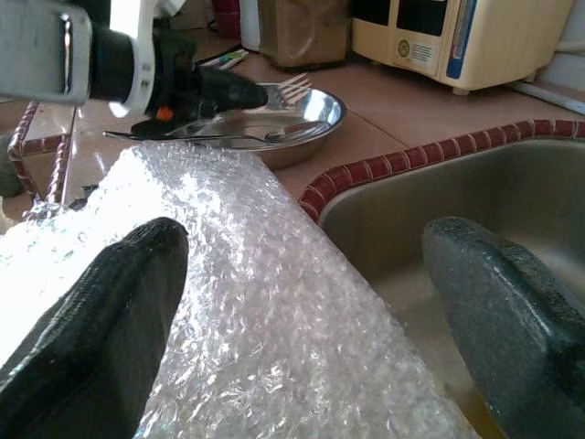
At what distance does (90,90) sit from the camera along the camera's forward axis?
0.23 meters

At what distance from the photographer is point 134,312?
0.218 feet

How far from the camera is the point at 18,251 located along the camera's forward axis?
0.662 ft

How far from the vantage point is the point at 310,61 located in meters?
0.50

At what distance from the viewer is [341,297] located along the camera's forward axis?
0.14 metres

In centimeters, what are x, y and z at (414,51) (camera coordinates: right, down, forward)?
(14.1, -18.4, 41.0)

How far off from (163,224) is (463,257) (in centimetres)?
7.2

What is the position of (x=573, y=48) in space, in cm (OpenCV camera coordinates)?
(31.9, -18.5, 40.5)

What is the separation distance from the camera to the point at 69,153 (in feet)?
1.12

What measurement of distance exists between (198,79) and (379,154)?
160 mm

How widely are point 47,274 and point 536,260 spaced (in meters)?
0.20

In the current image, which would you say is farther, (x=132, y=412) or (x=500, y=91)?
(x=500, y=91)

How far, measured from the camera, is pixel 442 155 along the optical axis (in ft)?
1.06

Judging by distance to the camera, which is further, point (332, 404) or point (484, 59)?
point (484, 59)

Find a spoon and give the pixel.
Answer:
(229, 137)

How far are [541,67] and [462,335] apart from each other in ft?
1.60

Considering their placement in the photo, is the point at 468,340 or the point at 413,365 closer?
the point at 468,340

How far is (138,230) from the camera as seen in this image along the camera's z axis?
0.09m
